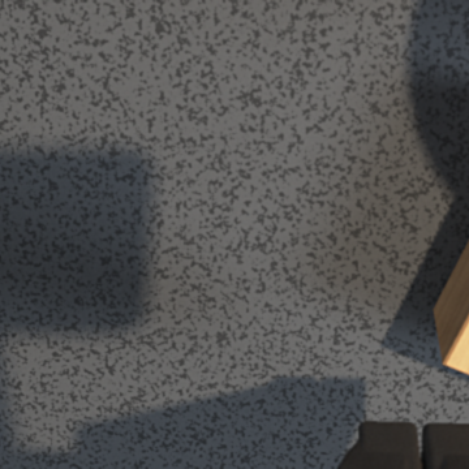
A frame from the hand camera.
Does the hand have to go higher or lower in its camera image to point at the spot at (218, 170)? Use a full sentence.

In the wrist camera frame, the gripper points at the spot at (218, 170) by going up.

How far forward along the tool axis does the spot at (218, 170) sit relative to the gripper's fingertips? Use a full sentence.

The forward offset of the spot at (218, 170) from the gripper's fingertips along the approach axis is 43mm.

how far up or down should you move the gripper, in its own frame, to line up on the spot at (67, 219)? Use a full sentence.

Aligning the fingers with the spot at (67, 219), as seen in the wrist camera, takes a vertical move of 28mm up.

Tell me if the spot at (218, 170) is further right than the fingers.

no

